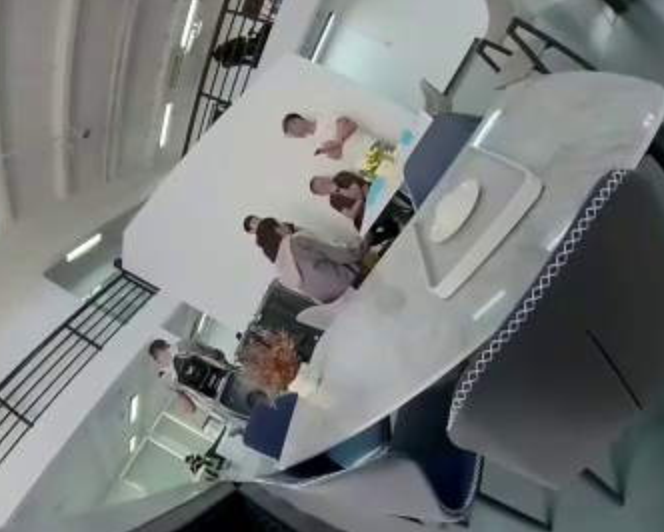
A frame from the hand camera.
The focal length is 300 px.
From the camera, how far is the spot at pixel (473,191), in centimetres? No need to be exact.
Roughly 65 cm.
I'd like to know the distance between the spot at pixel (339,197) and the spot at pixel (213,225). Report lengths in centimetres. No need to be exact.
I get 173 cm.
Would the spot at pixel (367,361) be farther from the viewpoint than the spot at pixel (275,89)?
no
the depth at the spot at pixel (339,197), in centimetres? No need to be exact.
Around 340 cm.
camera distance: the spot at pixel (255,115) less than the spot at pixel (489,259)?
no
